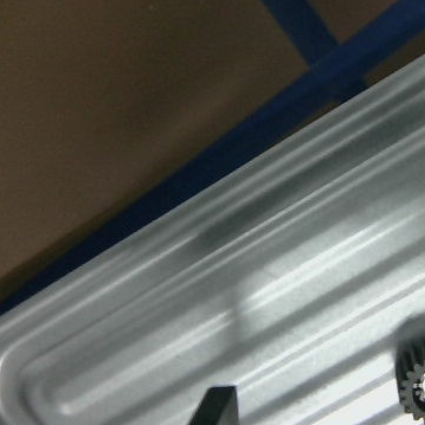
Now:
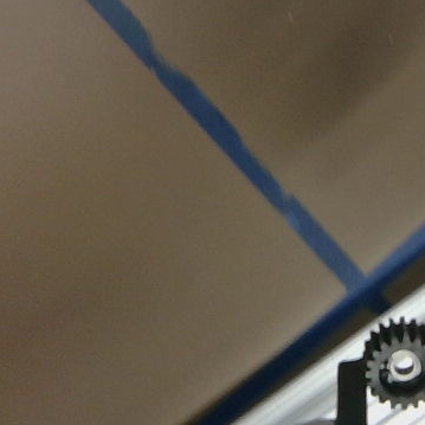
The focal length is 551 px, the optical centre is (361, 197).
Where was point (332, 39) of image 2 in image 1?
out of view
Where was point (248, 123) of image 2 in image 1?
out of view
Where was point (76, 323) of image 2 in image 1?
out of view
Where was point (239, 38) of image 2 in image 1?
out of view
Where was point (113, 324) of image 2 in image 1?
out of view
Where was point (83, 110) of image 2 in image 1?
out of view
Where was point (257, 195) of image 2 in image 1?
out of view
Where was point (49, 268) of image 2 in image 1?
out of view
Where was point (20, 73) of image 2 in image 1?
out of view
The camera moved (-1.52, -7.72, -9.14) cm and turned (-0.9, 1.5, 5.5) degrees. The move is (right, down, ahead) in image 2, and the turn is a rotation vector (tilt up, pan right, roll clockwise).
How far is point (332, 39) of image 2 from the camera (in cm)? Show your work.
Match in image 1: out of view, so can't triangulate
Depth by eye ≈ 22.2 cm
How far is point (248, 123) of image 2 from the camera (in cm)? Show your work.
Match in image 1: out of view, so can't triangulate
Depth by eye ≈ 22.7 cm
